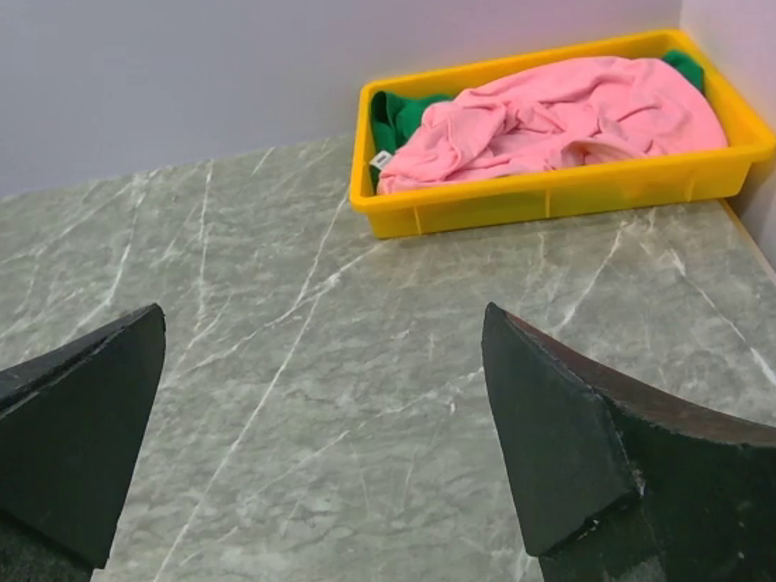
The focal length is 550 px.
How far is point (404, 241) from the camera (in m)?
0.573
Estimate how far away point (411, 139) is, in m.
0.637
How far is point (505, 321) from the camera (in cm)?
12.8
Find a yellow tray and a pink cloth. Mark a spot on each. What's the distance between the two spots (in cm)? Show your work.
Yellow tray: at (699, 176), depth ≈ 48.7 cm
Pink cloth: at (574, 113), depth ≈ 61.0 cm
Difference across the image ≈ 10.5 cm
Depth difference = 61.0 - 48.7 = 12.3 cm
Straight-line distance = √(difference across the image² + depth difference²) = √(10.5² + 12.3²) = 16.2 cm
